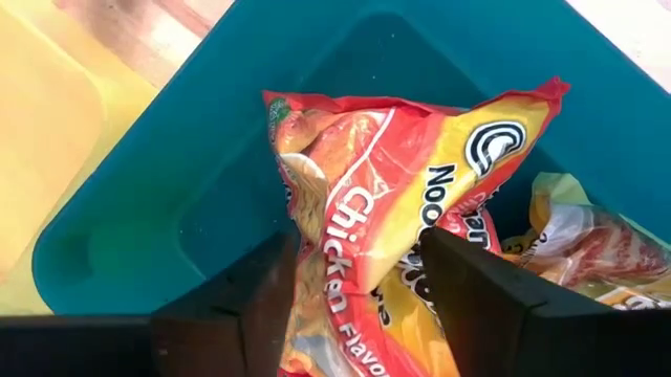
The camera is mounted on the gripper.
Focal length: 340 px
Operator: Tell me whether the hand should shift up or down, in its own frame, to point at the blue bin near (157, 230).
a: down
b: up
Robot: a
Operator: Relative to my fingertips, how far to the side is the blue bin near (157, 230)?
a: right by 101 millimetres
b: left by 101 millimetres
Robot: b
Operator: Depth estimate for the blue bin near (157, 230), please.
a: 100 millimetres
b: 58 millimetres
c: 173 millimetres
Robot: c
